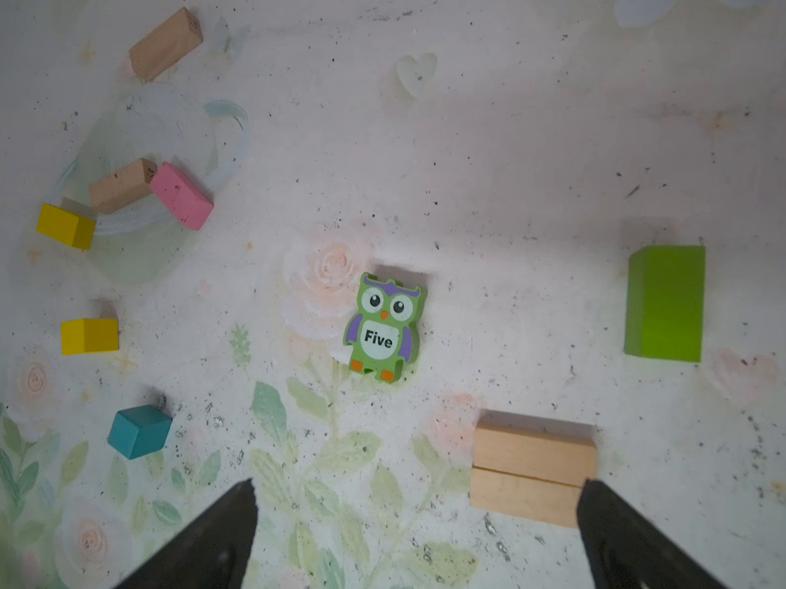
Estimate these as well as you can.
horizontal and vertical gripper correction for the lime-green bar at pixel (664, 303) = 140 millimeters to the right, then 8 millimeters up.
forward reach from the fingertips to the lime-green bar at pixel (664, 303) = 104 millimeters.
